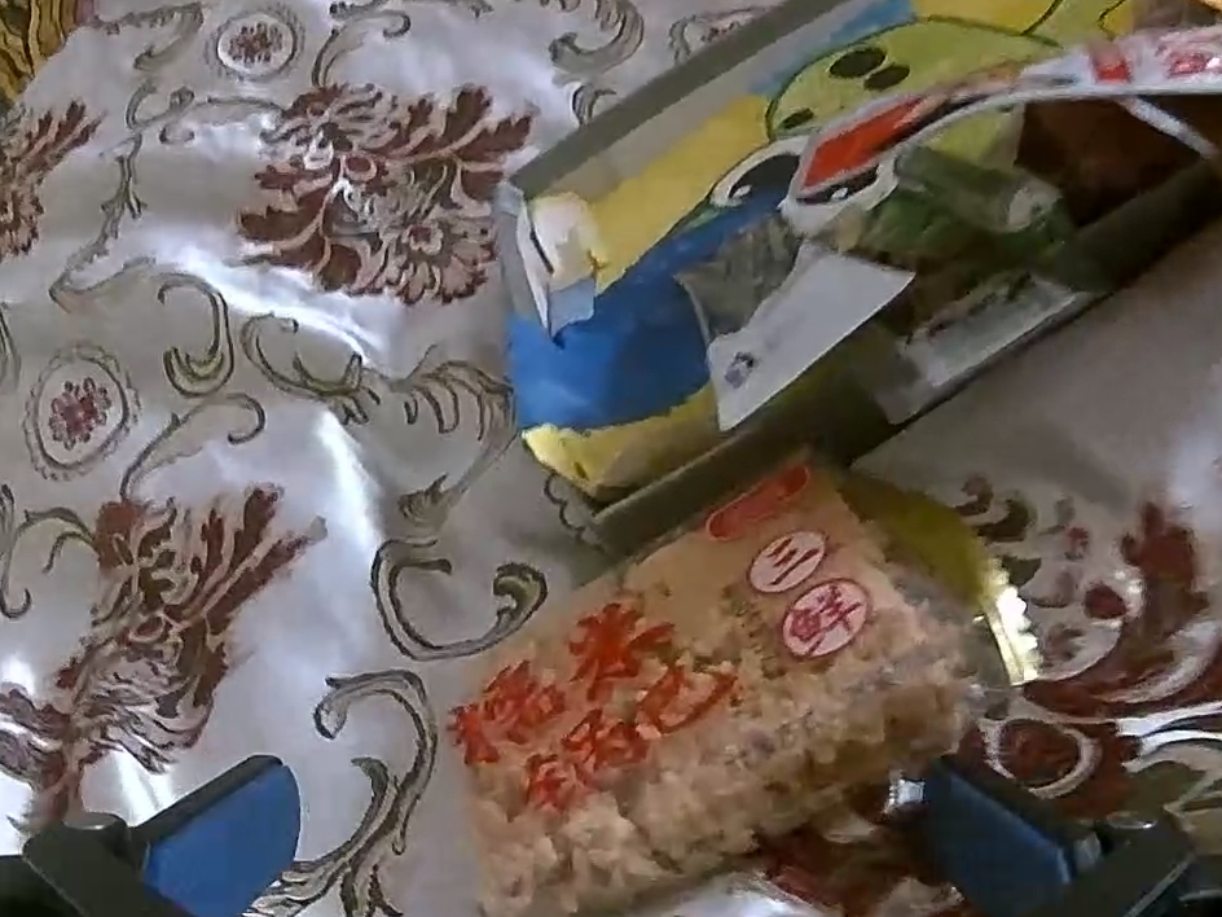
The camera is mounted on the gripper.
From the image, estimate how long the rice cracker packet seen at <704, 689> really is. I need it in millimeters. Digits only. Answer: 89
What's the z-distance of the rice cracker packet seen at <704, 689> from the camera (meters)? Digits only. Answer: 0.15
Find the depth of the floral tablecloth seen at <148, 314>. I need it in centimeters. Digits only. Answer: 40
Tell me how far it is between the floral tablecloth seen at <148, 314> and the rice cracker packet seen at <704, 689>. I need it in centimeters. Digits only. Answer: 36
